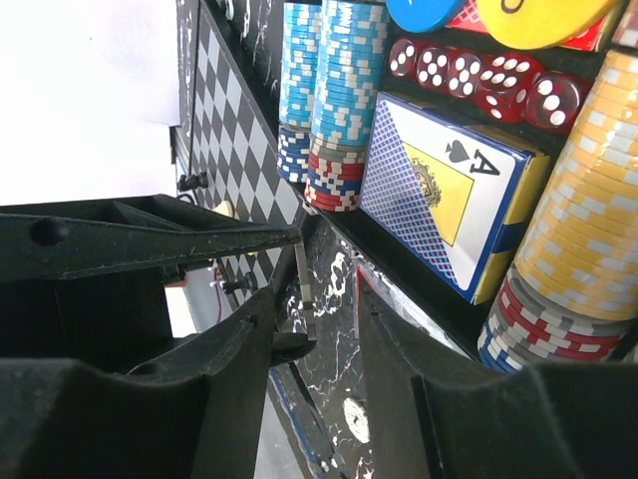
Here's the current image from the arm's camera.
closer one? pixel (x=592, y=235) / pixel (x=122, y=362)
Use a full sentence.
From the camera's viewpoint, the closer of pixel (x=592, y=235) and pixel (x=122, y=362) is pixel (x=592, y=235).

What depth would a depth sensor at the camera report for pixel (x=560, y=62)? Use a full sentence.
Measured from the camera, pixel (x=560, y=62) is 13 centimeters away.

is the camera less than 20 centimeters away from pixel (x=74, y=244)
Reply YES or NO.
YES.

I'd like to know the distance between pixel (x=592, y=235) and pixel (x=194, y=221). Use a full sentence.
Measured in 3D, the distance from pixel (x=592, y=235) to pixel (x=194, y=221) is 14 centimeters.

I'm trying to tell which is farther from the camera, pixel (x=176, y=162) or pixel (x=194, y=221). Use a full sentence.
Of pixel (x=176, y=162) and pixel (x=194, y=221), the one sitting further away is pixel (x=176, y=162).

